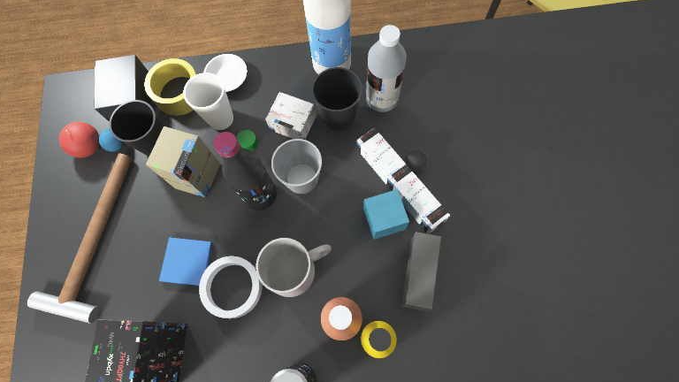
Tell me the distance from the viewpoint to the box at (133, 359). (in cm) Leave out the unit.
56.6
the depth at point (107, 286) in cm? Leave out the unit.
75.8
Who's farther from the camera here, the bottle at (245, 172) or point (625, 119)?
point (625, 119)
